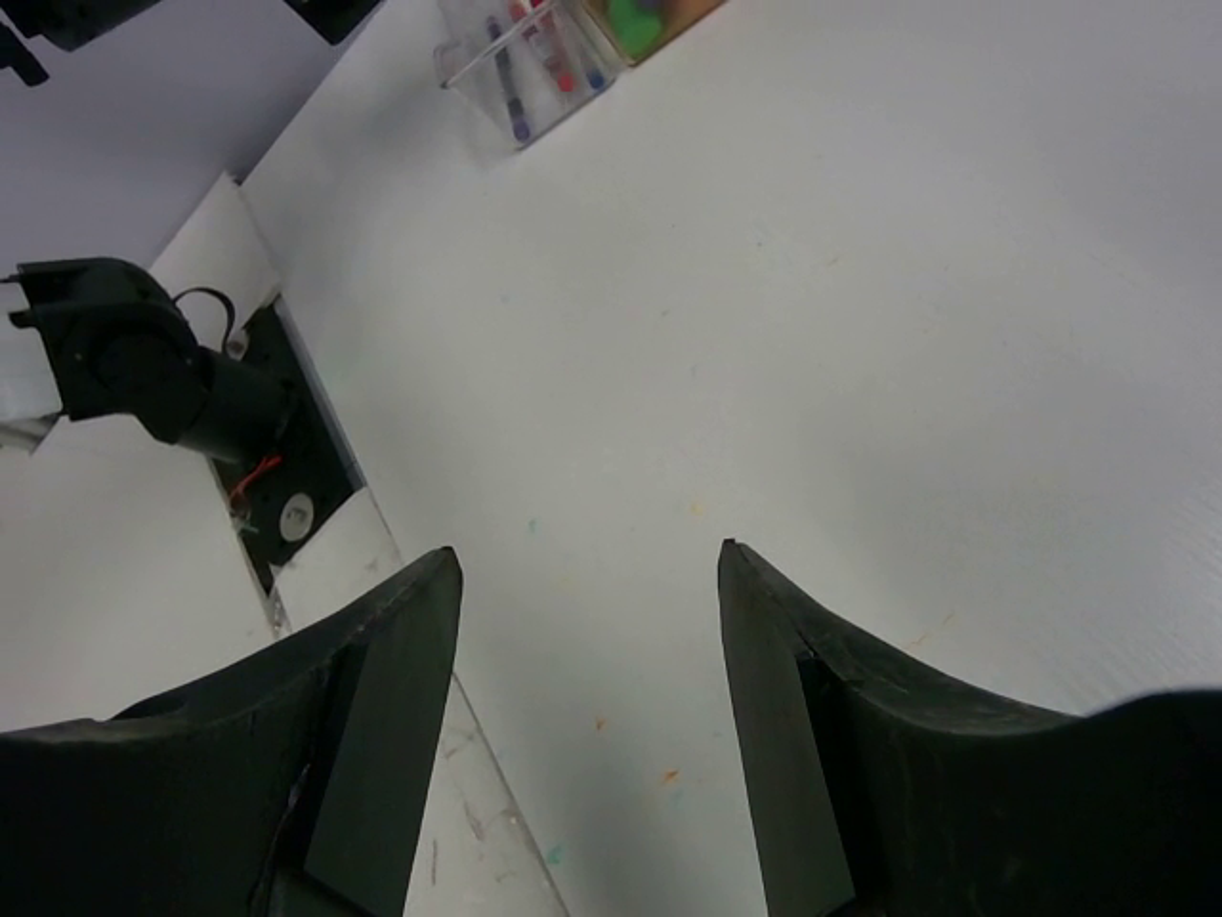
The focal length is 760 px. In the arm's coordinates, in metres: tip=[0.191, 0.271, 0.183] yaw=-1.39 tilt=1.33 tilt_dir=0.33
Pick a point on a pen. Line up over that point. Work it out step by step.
Pen: pixel (516, 106)
Where the gripper would land: (827, 667)
Offset right in the picture ≈ -0.122 m
Offset up in the picture ≈ 0.310 m
Picture right, in the arm's axes = (cos(yaw), sin(yaw)) = (cos(-1.39), sin(-1.39)) = (0.180, -0.984)
Picture up, in the arm's axes = (-sin(yaw), cos(yaw)) = (0.984, 0.180)
Move = offset right × picture right + offset up × picture up = -0.122 × (0.180, -0.984) + 0.310 × (0.984, 0.180) = (0.283, 0.176) m
Goal = tip + move = (0.191, 0.271) + (0.283, 0.176) = (0.474, 0.447) m
Length of the move = √(0.283² + 0.176²) = 0.333 m
Lined up before moving (within 0.02 m)? 0.333 ≥ 0.02, so no
